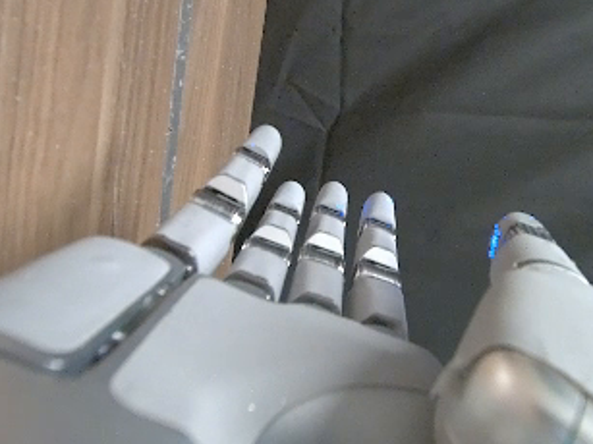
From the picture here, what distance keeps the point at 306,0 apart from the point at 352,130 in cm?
15.8

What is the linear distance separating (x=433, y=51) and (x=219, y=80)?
1.003 feet

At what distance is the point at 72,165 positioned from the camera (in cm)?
18.5

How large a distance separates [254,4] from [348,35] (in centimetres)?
13.9

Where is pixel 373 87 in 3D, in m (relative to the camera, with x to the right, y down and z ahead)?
(0.103, -0.163, 0.546)

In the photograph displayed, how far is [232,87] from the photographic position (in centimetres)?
41.6

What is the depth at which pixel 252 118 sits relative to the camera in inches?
22.09

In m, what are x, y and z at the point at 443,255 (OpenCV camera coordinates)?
(0.210, 0.044, 0.586)

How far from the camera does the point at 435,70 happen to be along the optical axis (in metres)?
0.536

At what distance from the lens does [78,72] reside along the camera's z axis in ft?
0.583

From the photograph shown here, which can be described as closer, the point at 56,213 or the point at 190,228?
the point at 190,228

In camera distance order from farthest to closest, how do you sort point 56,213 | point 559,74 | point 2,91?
point 559,74
point 56,213
point 2,91

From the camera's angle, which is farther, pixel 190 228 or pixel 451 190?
pixel 451 190

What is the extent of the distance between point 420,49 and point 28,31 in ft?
1.575

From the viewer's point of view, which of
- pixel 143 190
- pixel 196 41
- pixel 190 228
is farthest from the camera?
pixel 196 41

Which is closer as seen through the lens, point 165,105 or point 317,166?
point 165,105

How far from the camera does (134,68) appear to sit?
0.220 metres

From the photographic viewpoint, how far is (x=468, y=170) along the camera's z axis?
1.837ft

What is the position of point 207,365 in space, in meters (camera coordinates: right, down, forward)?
(-0.012, 0.019, 0.066)

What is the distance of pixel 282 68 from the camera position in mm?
547

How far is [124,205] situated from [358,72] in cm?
38.9

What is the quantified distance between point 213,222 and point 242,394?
0.060 metres

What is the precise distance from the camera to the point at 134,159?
0.237m
